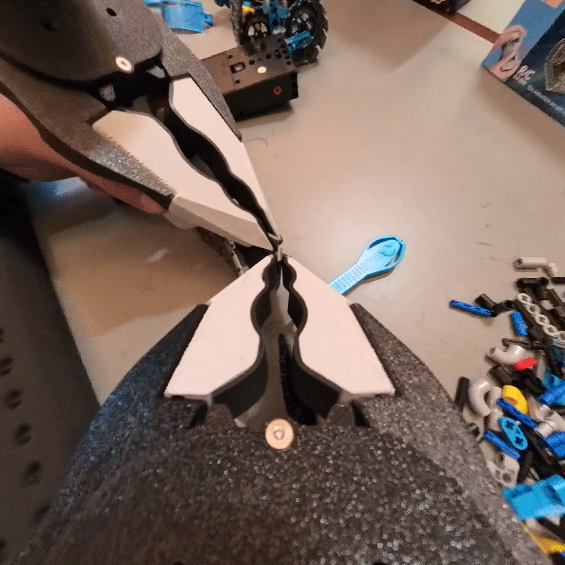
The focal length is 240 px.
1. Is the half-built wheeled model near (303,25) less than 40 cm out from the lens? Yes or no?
yes
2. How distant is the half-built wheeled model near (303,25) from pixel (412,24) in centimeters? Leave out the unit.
14.6
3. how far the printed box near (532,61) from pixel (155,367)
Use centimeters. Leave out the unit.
38.8
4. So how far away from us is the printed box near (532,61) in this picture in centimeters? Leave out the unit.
22.2
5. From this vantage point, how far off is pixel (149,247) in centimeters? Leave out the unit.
19.2
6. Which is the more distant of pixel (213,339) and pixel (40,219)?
pixel (40,219)
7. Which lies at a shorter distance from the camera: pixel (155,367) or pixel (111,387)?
pixel (155,367)
